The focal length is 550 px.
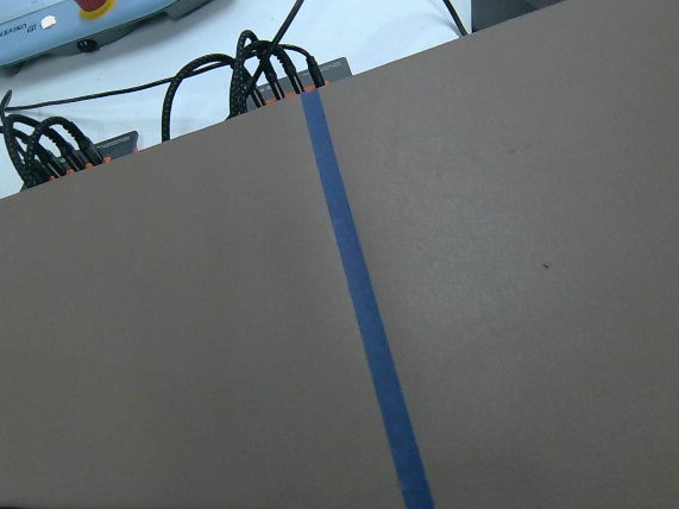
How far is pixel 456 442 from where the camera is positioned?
20.3cm

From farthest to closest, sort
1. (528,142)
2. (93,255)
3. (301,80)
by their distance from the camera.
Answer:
1. (301,80)
2. (93,255)
3. (528,142)

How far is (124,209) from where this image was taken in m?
0.289

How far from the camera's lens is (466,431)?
0.669 ft

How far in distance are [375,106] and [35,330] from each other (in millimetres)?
201

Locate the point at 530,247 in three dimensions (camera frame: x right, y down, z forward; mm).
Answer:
(80, -3, 230)

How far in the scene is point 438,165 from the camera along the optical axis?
259mm

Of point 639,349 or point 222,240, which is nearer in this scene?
point 639,349

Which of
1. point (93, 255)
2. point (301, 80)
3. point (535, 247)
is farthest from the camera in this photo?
point (301, 80)

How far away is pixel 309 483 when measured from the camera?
0.208 m

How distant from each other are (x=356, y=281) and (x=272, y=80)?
0.204 m

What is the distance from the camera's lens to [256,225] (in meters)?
0.267

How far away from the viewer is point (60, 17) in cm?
50.3

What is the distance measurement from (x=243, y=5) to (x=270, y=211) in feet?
1.037

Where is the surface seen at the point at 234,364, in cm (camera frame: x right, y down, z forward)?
(-4.5, 4.7, 23.7)

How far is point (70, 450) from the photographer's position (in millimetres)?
236

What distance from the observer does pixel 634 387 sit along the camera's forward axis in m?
0.198

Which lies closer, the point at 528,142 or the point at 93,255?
the point at 528,142

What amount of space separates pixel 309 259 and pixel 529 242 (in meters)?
0.096

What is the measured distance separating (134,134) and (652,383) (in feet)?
1.260

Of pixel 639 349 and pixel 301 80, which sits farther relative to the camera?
pixel 301 80

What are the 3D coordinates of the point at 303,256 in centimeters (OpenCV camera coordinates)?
(-1.6, 0.1, 25.3)

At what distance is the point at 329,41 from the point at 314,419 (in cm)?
34.0
